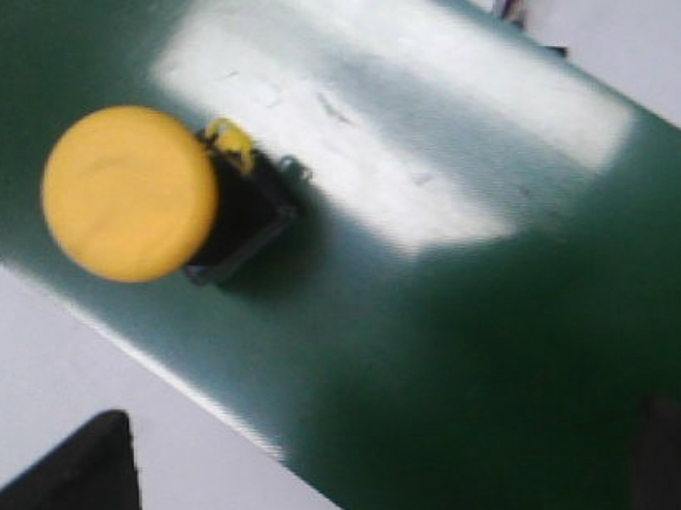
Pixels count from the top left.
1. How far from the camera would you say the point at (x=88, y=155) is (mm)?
177
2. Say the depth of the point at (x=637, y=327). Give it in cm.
22.7
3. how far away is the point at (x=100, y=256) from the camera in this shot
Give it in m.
0.177
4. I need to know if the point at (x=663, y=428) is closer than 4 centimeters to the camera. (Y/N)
N
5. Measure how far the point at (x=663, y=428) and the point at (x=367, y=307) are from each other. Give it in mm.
144
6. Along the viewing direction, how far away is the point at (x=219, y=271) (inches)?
8.3
